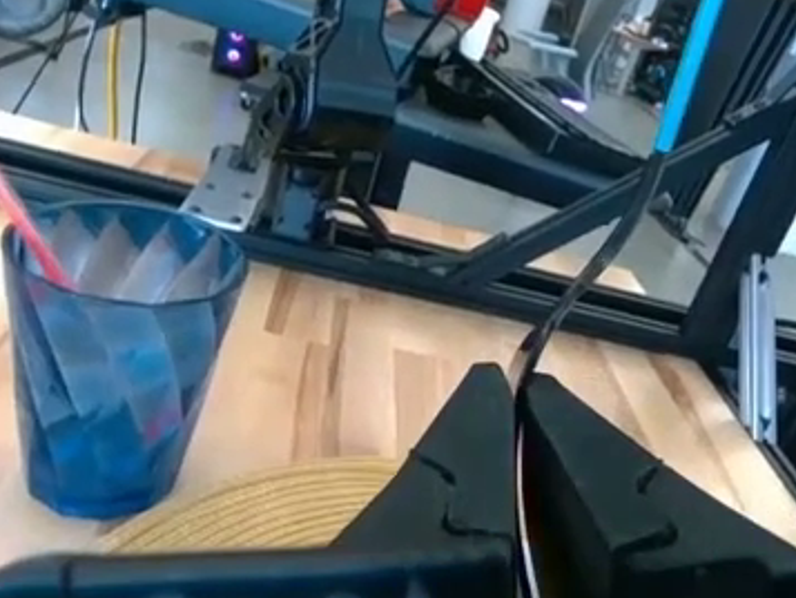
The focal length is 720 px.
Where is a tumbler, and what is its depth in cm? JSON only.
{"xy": [119, 360], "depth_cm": 26.2}
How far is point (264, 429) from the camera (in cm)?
38.4
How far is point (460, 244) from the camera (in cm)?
67.9
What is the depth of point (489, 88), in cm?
93.5
